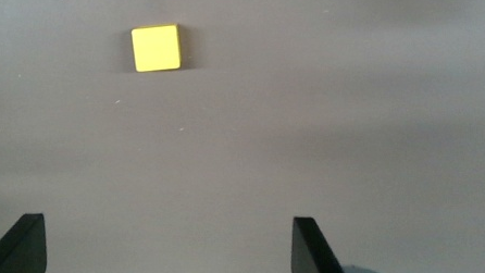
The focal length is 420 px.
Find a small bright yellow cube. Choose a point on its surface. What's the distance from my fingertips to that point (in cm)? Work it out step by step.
Where the fingertips would meet: pixel (172, 227), depth ≈ 16.4 cm
Small bright yellow cube: pixel (156, 42), depth ≈ 48.3 cm
Ahead = object depth − fingertip depth = 48.3 − 16.4 = 31.9 cm
Right of the fingertips ≈ -4.0 cm
Down from the fingertips ≈ -9.6 cm
Straight-line distance = √(ahead² + right² + down²) = √(31.9² + (-4.0)² + (-9.6)²) = 33.6 cm
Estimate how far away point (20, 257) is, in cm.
12.8
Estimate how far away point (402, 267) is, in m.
0.575
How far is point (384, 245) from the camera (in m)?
0.571
